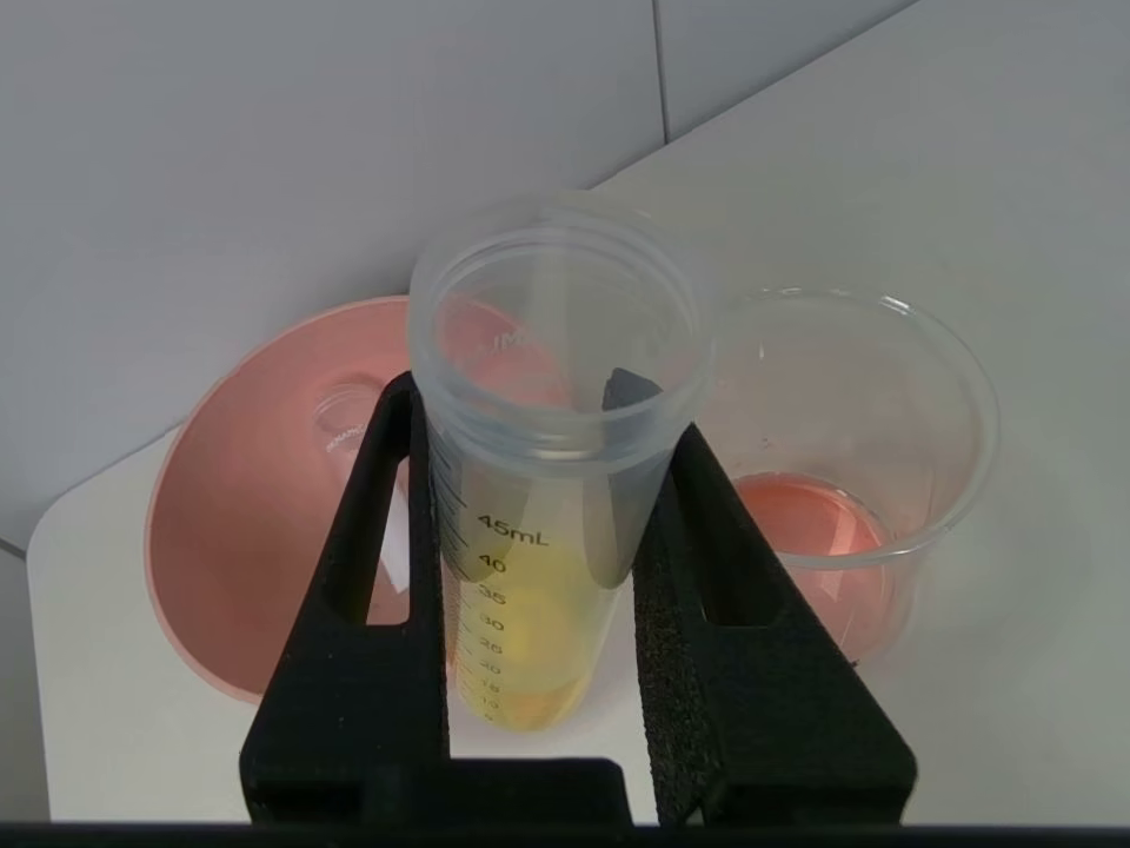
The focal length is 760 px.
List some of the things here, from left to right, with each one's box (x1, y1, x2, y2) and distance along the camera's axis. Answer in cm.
1. pink bowl: [145, 297, 408, 701]; 29.8 cm
2. clear plastic cup: [698, 290, 998, 661]; 21.6 cm

